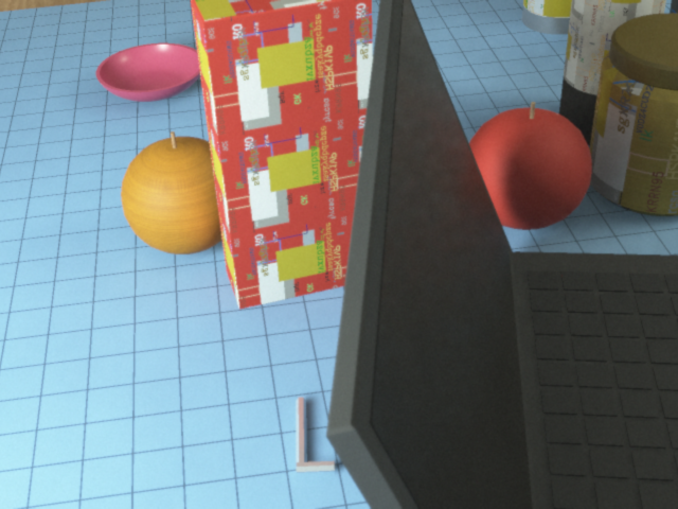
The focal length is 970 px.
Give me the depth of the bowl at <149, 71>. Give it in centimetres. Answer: 80
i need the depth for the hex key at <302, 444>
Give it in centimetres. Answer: 47
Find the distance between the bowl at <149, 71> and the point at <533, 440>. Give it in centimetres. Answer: 49
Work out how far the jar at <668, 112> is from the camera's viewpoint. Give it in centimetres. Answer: 57
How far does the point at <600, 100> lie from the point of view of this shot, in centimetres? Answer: 61
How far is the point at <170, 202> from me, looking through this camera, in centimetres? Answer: 56
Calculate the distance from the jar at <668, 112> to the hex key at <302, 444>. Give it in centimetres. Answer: 29
